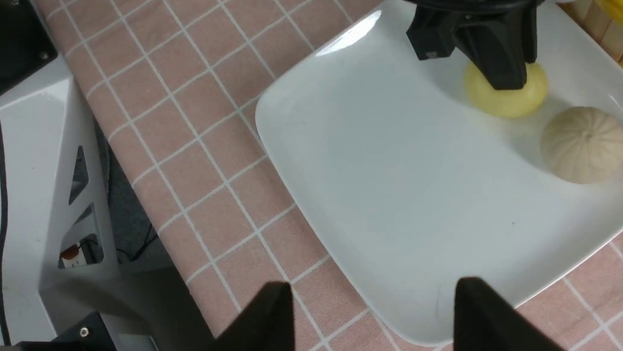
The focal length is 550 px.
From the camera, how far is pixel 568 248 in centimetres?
35.8

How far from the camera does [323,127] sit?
43.3 cm

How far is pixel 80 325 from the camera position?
44.9 cm

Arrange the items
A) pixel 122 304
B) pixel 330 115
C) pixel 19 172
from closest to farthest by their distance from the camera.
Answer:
pixel 330 115
pixel 19 172
pixel 122 304

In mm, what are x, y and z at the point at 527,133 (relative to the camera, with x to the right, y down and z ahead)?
(158, -31, 392)

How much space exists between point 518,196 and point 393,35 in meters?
0.162

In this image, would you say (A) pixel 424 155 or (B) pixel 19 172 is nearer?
(A) pixel 424 155

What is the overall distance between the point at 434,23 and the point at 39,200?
1.455 ft

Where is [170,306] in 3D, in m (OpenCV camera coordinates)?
(-0.181, 0.169, 0.723)

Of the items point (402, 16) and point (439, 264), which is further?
point (402, 16)

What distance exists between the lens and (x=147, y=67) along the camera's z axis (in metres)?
0.496

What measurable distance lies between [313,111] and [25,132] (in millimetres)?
287

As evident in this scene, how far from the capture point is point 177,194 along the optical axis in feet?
1.488

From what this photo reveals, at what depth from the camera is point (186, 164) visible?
18.09 inches

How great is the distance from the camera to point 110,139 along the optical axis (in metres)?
0.487

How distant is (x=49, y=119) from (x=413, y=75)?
343 mm

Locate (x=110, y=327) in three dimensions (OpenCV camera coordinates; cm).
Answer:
(-16.4, 12.4, 46.3)

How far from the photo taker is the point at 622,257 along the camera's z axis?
35.7cm

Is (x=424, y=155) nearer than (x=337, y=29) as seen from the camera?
Yes

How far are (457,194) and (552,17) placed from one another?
0.494 ft

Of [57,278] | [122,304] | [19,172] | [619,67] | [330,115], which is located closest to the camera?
[619,67]

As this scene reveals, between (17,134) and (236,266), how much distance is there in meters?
0.269

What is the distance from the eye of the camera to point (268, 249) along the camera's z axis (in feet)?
1.380
